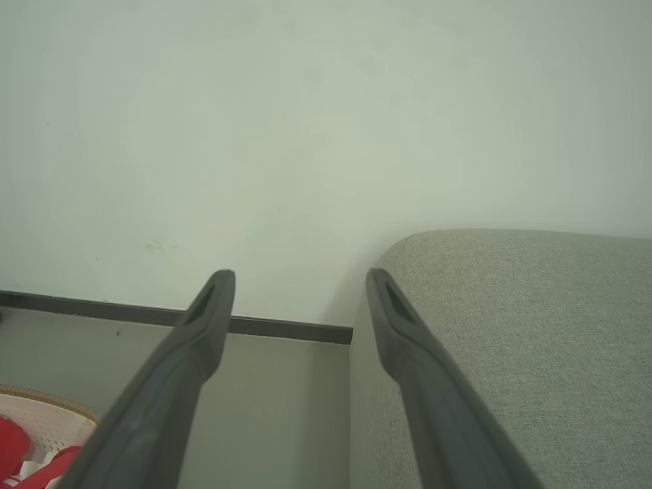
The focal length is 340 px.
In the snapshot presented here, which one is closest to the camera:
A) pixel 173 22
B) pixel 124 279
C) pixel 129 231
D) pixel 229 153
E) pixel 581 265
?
pixel 581 265

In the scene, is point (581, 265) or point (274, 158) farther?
point (274, 158)

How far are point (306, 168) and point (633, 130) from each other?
0.41 m

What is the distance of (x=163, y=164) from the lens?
0.50 m

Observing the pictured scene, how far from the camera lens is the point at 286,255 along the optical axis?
575mm

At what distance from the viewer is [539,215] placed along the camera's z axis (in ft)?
1.60

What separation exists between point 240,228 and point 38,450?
1.545 feet

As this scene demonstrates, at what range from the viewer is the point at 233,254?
23.08 inches

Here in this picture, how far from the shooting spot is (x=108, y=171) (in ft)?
1.70

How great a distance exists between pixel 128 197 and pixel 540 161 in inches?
24.09

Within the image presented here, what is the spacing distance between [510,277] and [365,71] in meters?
0.29

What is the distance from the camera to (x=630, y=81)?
1.257 feet

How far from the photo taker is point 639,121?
405 mm

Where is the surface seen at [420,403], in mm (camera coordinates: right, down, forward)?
(21, 34, 70)

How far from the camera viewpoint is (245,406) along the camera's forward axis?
1.858 feet

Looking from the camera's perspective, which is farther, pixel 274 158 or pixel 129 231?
pixel 129 231

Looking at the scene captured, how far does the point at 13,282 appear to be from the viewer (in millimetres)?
686

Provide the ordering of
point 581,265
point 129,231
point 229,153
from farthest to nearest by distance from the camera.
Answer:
1. point 129,231
2. point 229,153
3. point 581,265

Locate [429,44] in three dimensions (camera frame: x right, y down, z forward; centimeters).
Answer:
(11.6, -22.3, 38.8)

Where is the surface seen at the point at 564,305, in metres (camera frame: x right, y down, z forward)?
(0.213, 0.055, 0.296)

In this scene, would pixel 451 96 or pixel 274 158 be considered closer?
pixel 451 96

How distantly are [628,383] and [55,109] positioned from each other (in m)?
0.71

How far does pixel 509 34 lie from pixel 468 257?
0.803ft
